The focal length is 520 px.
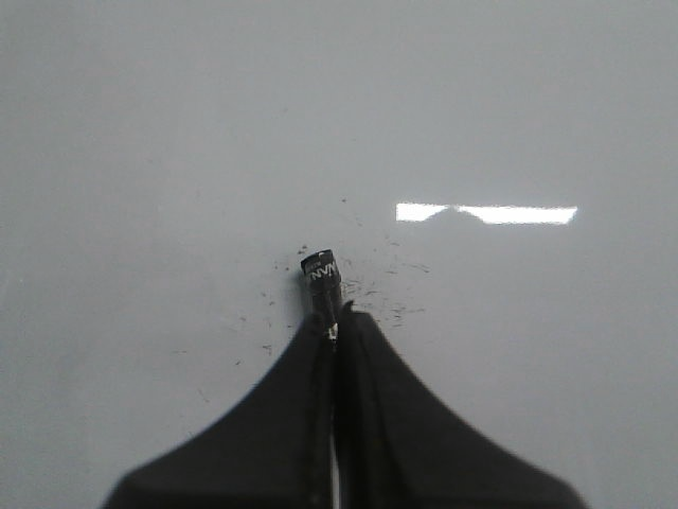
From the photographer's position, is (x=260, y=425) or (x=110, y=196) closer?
(x=260, y=425)

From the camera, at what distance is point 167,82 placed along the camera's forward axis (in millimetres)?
326

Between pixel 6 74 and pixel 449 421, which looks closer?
pixel 449 421

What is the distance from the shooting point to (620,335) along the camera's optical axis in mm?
323

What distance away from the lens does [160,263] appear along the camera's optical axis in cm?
32.7

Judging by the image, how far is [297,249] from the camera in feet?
1.07

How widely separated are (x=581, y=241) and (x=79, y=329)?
1.037 feet

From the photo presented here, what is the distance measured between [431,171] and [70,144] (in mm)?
226

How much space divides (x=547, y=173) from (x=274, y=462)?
0.986ft

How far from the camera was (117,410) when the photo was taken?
32.8 centimetres

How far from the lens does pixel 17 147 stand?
32.7cm

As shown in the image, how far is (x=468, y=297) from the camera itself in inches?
12.76

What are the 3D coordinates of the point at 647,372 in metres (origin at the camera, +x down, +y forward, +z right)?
(0.087, 0.323, 0.190)

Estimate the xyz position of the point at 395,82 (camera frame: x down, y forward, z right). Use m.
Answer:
(-0.092, 0.324, 0.035)

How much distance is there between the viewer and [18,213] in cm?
32.7

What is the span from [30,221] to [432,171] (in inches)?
9.96

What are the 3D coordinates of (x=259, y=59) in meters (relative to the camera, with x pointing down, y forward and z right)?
(-0.107, 0.325, -0.050)

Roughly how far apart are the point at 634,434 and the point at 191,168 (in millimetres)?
321

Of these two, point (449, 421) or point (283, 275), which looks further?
point (283, 275)

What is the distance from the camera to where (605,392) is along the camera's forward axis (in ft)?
1.06

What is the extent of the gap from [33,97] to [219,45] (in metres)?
0.12
